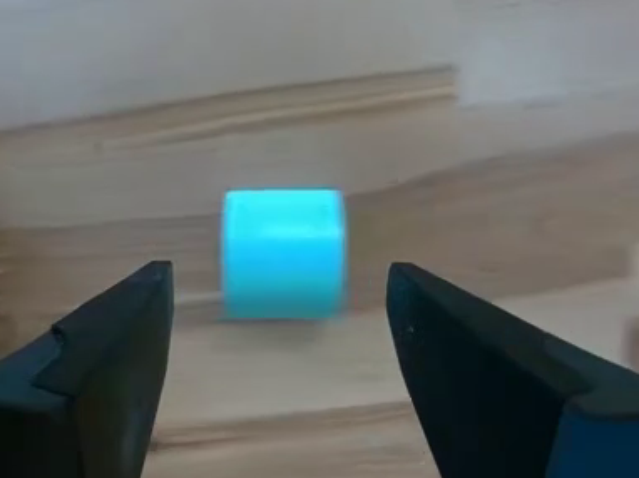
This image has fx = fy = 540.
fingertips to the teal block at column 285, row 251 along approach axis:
2.1 centimeters.
